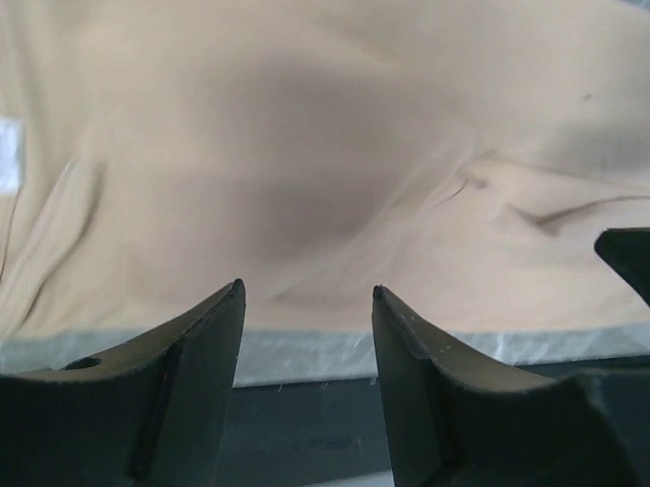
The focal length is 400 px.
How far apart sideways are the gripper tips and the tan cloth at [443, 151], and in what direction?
Right: 74 mm.
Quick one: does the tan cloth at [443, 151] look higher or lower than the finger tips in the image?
Higher.
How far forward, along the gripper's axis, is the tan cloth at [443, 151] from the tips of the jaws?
107 mm.
